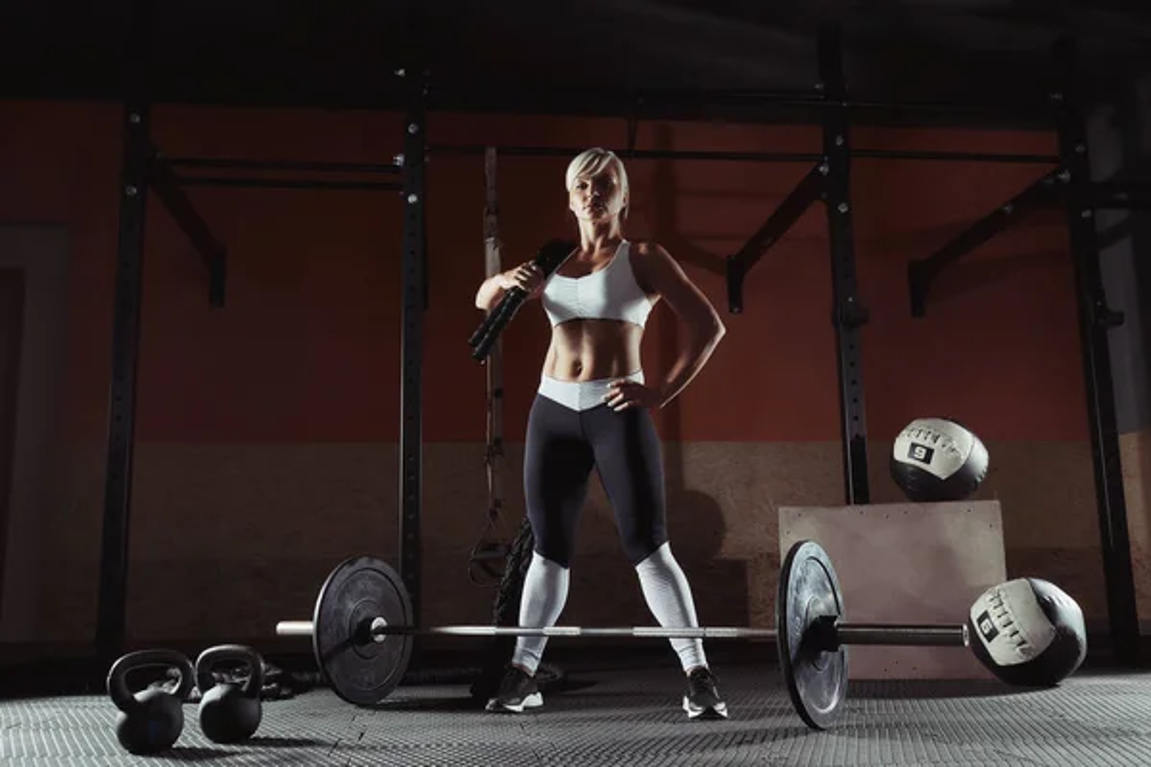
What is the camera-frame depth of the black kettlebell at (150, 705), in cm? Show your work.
Edge pixels: (150, 649), (150, 754)
Real span parallel to the image plane ≈ 21.4 cm
Span in the image = 754 − 649 = 105 px
Focal length ≈ 970 px
Depth = focal length × real span / span in the image = 970 × 21.4 / 105 = 197.7 cm
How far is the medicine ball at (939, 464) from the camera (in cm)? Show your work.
Edge pixels: (890, 460), (989, 460)
Real span parallel to the image plane ≈ 32.9 cm
Span in the image = 989 − 890 = 99 px
Depth = focal length × real span / span in the image = 970 × 32.9 / 99 = 322.4 cm
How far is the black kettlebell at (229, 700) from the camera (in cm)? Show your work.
Edge pixels: (229, 644), (229, 744)
Real span parallel to the image plane ≈ 21.8 cm
Span in the image = 744 − 644 = 100 px
Depth = focal length × real span / span in the image = 970 × 21.8 / 100 = 211.5 cm
